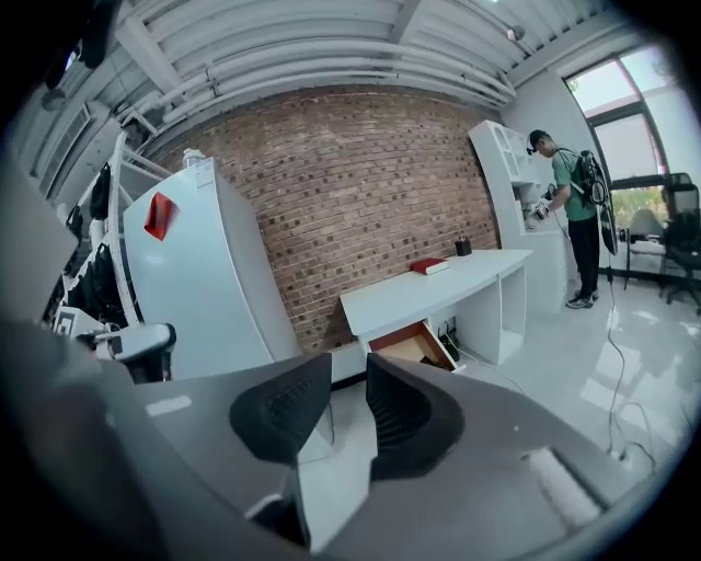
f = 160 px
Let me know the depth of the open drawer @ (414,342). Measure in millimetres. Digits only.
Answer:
769
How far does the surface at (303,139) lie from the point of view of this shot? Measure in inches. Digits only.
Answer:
41
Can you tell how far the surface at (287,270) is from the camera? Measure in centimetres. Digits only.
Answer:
111
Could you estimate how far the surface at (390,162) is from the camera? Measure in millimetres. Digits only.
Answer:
1176
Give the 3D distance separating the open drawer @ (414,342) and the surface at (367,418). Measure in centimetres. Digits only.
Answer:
64
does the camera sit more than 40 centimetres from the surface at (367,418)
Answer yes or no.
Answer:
yes
